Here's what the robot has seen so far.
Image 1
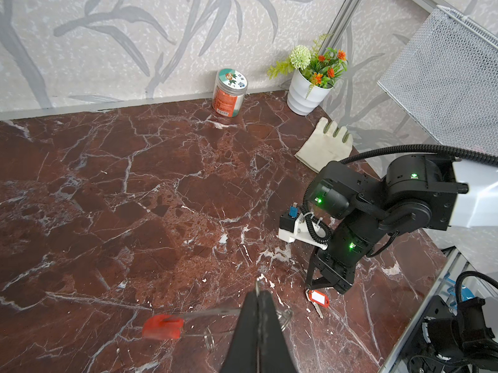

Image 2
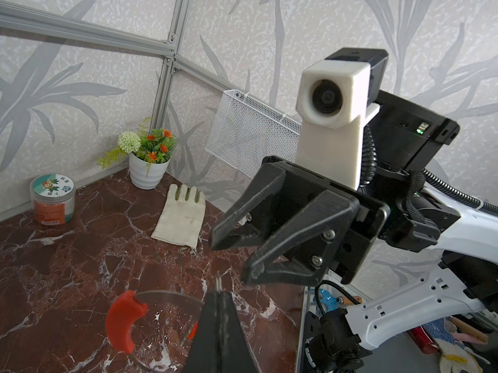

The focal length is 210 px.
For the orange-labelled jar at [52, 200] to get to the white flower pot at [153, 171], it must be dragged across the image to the right.
